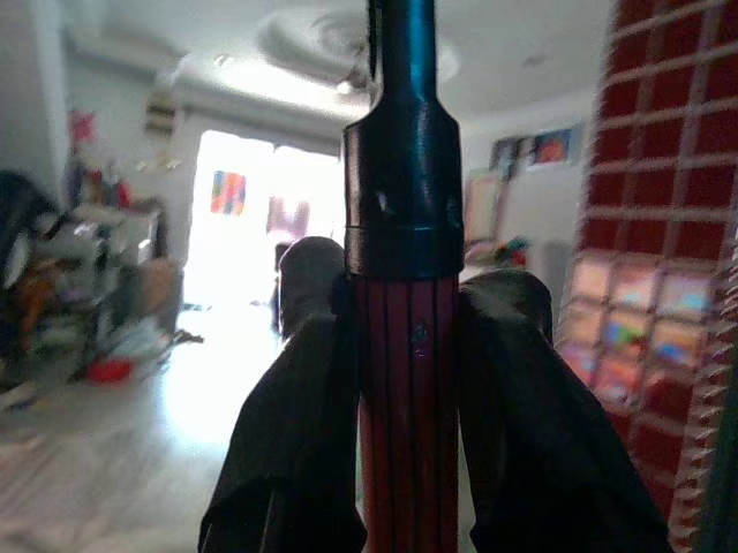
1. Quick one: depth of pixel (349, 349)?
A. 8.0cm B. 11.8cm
A
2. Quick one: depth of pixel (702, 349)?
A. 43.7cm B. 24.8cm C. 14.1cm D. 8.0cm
A
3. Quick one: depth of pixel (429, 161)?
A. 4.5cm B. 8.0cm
B
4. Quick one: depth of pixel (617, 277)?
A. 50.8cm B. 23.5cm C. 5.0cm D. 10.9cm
A
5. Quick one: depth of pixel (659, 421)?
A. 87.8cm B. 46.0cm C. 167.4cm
B
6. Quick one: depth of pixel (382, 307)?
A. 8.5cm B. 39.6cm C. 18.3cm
A
